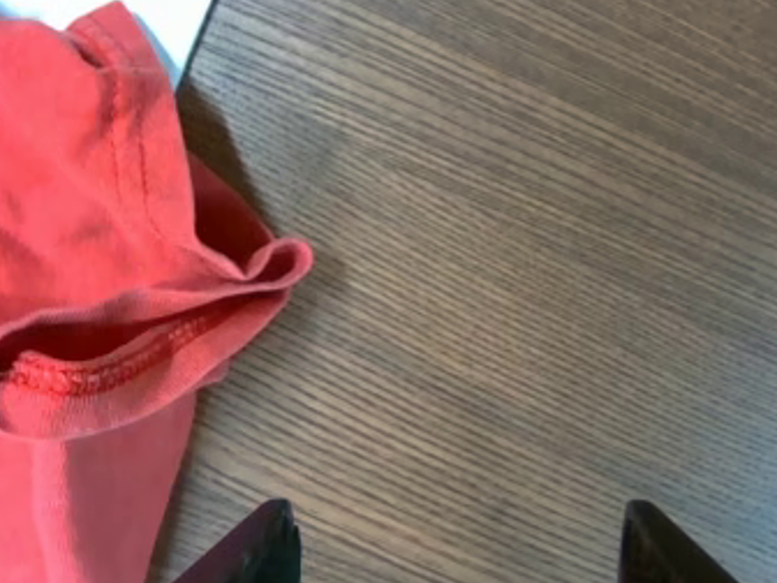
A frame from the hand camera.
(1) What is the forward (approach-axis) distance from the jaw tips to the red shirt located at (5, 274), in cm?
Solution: Roughly 9.0 cm.
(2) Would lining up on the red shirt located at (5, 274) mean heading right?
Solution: No.
